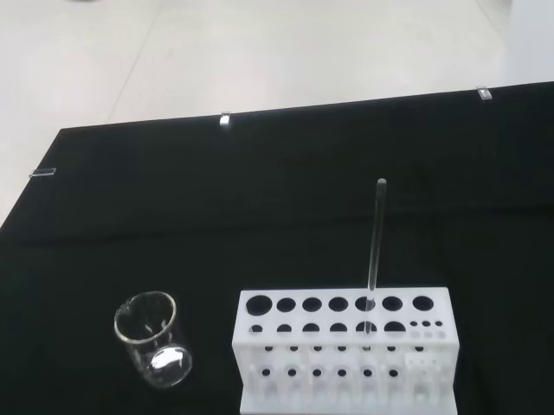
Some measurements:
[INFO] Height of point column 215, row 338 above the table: 0 millimetres
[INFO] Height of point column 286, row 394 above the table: 18 millimetres
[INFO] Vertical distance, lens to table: 547 millimetres
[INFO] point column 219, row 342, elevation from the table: 0 millimetres
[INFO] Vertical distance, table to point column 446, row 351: 73 millimetres
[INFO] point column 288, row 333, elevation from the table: 87 millimetres
